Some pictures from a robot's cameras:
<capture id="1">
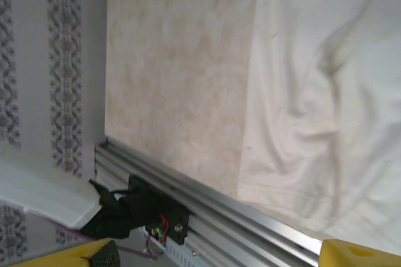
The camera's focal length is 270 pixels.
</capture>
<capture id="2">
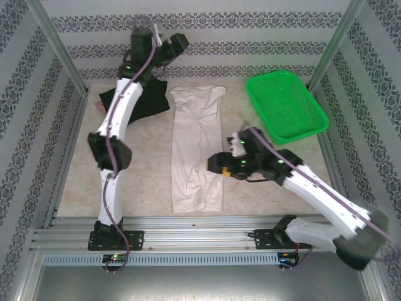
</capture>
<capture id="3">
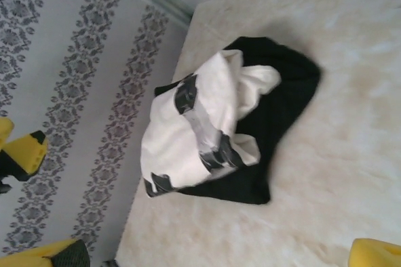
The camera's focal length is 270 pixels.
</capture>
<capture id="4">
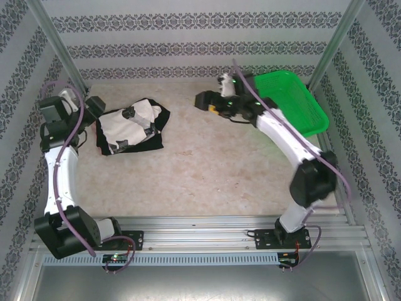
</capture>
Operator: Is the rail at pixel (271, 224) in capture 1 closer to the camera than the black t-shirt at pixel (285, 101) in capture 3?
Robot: yes
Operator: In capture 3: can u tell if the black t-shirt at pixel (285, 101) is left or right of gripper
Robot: right
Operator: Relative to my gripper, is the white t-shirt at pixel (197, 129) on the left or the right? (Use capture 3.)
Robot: left
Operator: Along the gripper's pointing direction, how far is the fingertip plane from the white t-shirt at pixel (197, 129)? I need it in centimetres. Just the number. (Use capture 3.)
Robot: 30.7
